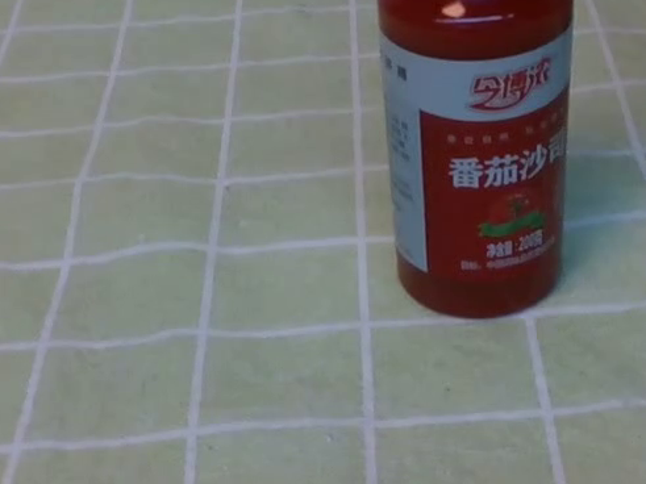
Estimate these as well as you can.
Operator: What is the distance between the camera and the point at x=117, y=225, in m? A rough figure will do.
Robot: about 0.40 meters
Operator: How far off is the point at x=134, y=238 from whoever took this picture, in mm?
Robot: about 394 millimeters
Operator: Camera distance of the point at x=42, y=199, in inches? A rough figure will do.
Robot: about 16 inches
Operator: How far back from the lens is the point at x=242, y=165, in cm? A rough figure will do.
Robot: about 42 centimeters
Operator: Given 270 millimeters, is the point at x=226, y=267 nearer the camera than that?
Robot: no
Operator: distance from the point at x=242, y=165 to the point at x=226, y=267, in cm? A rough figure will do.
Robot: about 6 centimeters
